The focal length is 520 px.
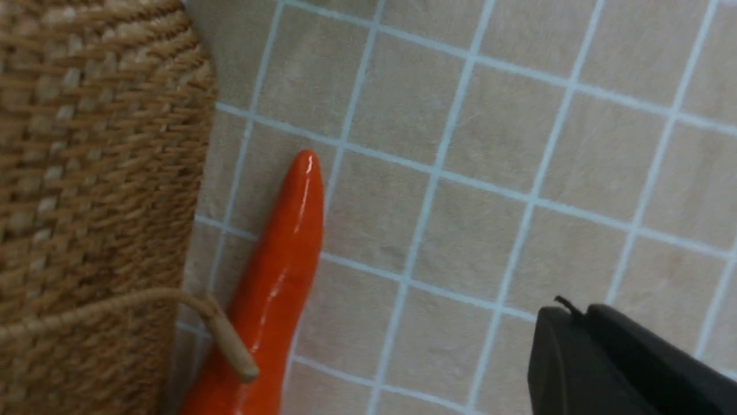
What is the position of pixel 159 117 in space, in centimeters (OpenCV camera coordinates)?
(-6.9, -3.1, 16.8)

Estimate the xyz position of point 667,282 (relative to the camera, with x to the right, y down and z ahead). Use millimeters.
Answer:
(115, 27, 204)

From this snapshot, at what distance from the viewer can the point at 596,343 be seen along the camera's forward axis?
0.099m

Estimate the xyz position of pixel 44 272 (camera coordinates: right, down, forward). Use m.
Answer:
(-0.082, 0.015, 0.131)

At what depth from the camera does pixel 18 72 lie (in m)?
0.106

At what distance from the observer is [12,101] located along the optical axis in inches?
4.19

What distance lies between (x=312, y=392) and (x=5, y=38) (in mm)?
172

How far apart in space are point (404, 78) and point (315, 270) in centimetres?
8.5

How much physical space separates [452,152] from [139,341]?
13.9 centimetres

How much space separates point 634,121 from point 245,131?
0.155 m

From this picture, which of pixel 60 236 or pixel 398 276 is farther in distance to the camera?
pixel 398 276

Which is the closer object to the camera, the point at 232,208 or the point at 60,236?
the point at 60,236

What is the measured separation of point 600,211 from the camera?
0.205 metres

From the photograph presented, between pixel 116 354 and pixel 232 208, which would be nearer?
pixel 116 354

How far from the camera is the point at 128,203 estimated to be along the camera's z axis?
16.1 cm

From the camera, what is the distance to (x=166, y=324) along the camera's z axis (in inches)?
8.44

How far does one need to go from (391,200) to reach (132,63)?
0.107 m

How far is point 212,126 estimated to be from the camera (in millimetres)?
214

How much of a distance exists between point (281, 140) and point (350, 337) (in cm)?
8.8

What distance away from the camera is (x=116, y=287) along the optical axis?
0.165 m

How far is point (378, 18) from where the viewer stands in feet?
0.689

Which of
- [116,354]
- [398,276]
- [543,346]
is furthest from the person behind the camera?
[398,276]

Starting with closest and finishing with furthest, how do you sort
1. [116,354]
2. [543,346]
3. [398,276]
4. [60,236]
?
[543,346] < [60,236] < [116,354] < [398,276]
